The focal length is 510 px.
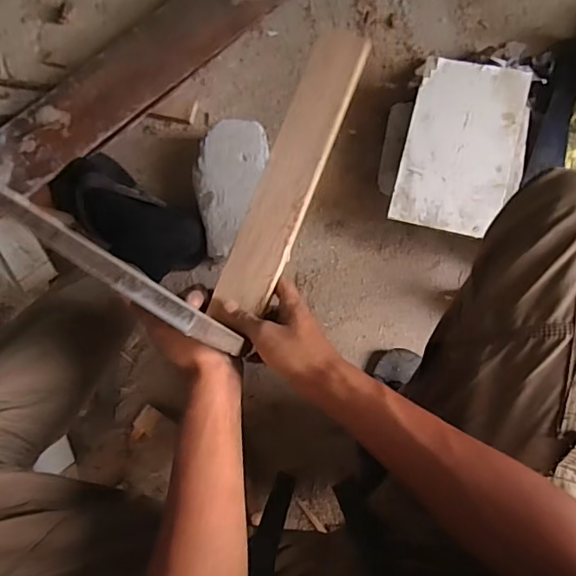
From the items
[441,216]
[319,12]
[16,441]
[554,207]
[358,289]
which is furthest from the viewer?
[319,12]

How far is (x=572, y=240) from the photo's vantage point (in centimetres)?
41.1

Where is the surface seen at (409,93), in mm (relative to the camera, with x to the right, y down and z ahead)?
(190, -302, 798)

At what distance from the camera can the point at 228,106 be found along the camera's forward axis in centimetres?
84.6

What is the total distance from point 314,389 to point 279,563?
0.153 m

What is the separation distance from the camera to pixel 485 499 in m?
0.352

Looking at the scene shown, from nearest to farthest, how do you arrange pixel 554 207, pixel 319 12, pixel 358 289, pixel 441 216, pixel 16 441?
pixel 554 207 < pixel 16 441 < pixel 441 216 < pixel 358 289 < pixel 319 12

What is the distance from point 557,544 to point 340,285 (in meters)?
0.497

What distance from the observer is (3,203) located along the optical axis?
1.282 ft

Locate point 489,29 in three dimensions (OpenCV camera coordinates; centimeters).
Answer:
(32.2, -40.9, 81.0)

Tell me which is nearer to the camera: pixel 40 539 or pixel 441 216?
pixel 40 539

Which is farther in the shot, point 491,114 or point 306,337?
point 491,114

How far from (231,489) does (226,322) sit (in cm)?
14.8

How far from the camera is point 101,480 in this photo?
759mm

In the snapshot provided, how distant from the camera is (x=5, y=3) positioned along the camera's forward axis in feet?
3.018

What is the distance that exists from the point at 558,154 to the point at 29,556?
0.810m

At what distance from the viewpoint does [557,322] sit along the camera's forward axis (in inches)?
15.71

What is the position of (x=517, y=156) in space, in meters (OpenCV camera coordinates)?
(0.321, -0.183, 0.699)

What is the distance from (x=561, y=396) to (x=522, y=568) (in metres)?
0.134

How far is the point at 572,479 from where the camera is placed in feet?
1.237

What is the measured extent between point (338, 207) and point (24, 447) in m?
0.524

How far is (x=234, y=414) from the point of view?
45.2 centimetres

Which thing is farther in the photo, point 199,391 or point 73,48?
point 73,48
